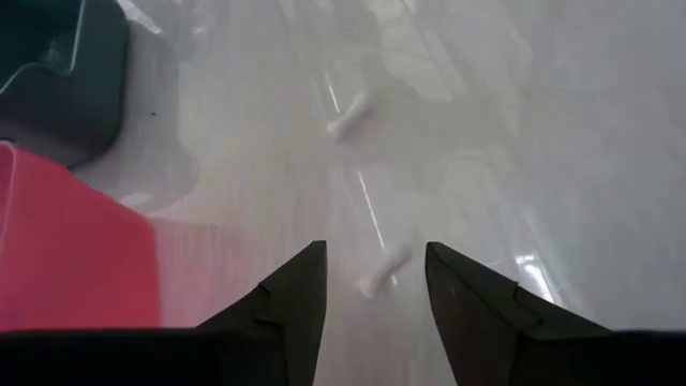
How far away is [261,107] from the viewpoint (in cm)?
18.5

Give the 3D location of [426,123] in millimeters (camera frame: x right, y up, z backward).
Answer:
(34, 31, -148)

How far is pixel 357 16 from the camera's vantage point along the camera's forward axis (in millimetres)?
184

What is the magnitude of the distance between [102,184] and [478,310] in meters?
0.222

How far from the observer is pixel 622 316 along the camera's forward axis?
0.104 metres

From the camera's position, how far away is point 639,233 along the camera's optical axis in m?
0.110

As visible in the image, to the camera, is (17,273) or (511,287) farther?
(17,273)

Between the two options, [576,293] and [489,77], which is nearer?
[576,293]

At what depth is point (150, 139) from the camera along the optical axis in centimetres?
20.6

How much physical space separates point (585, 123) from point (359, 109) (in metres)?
0.090

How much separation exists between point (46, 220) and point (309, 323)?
0.370 feet

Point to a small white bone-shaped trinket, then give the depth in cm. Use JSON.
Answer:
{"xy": [383, 271], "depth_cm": 13.3}

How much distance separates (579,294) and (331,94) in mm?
130

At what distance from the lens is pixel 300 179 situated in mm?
160

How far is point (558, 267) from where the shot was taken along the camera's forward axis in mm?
114

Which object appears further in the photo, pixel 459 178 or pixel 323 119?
pixel 323 119

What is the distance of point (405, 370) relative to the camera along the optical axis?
11.8 centimetres

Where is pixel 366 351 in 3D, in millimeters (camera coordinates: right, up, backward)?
(7, -56, -125)
